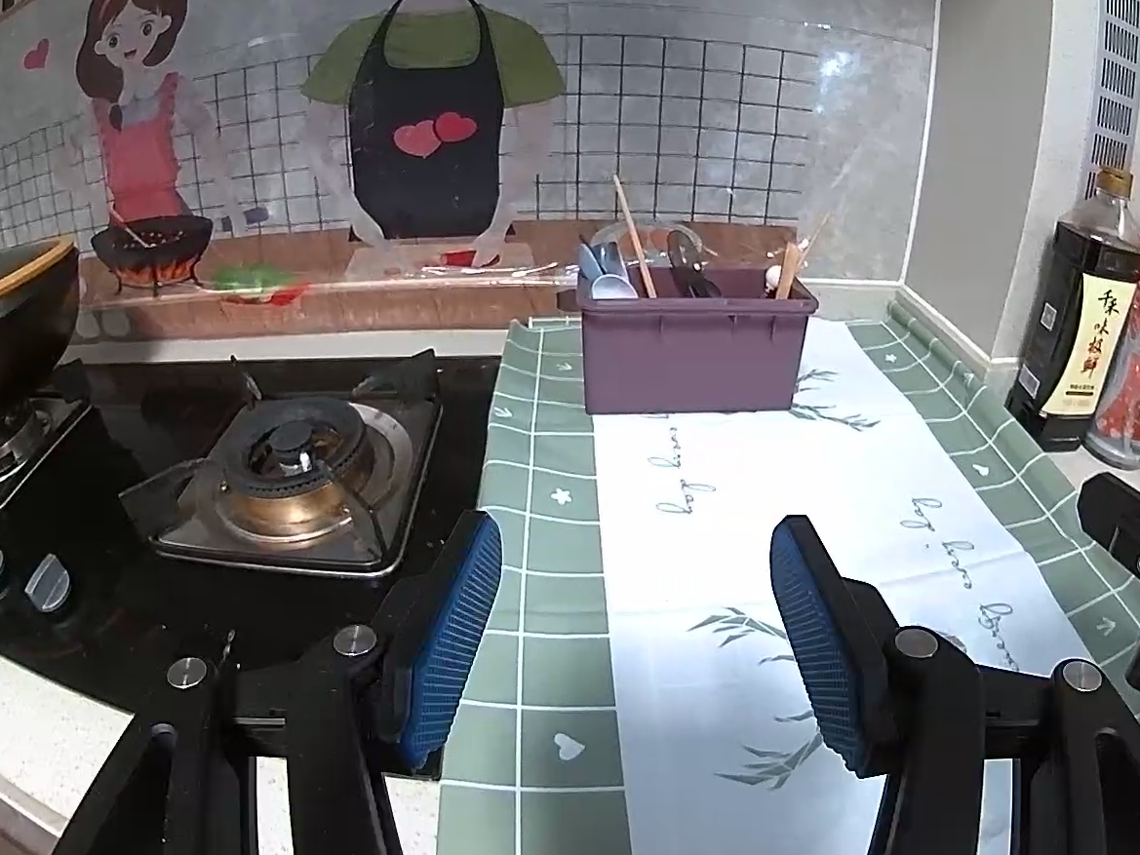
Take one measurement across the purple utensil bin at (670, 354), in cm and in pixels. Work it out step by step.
Physical size ≈ 18.2 cm
Opposite edges: (582, 342), (802, 338)
Size in the image = √((802 - 582)² + (342 - 338)²) = 220 px
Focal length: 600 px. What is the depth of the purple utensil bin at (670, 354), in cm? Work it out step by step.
Distance from the camera = focal length · physical size / size in the image = 600 · 18.2 / 220 = 49.6 cm
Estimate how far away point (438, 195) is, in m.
0.586
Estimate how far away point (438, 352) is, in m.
0.594
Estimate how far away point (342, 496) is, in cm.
37.4
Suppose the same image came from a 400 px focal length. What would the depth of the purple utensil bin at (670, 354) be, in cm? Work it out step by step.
Distance from the camera = focal length · physical size / size in the image = 400 · 18.2 / 220 = 33.1 cm
